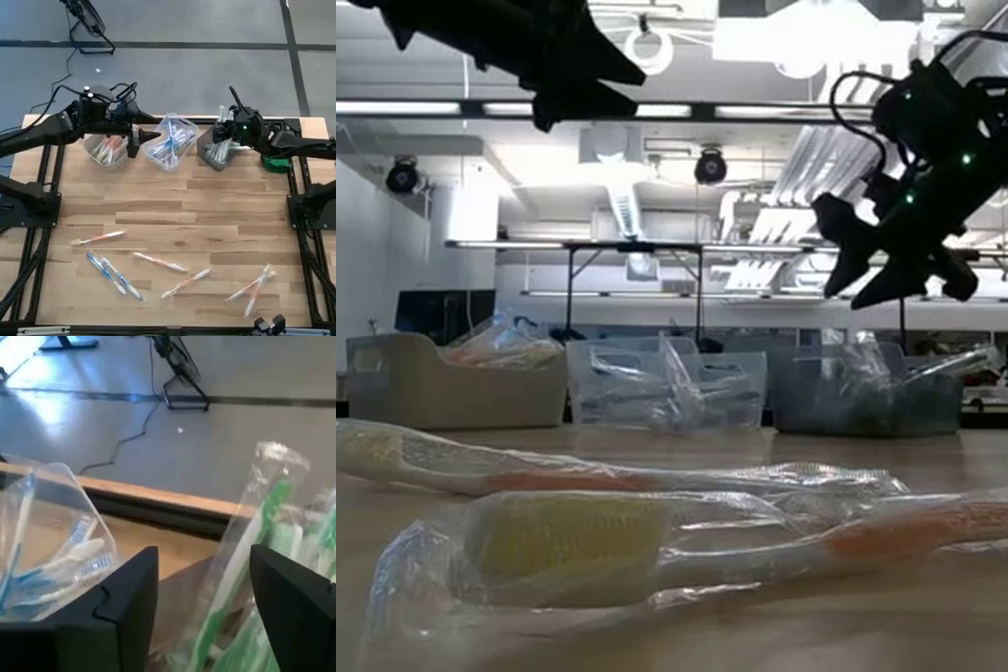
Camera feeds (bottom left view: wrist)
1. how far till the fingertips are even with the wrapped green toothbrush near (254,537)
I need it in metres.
0.048 metres.
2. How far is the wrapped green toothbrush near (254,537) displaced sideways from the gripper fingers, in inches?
1.1 inches right.
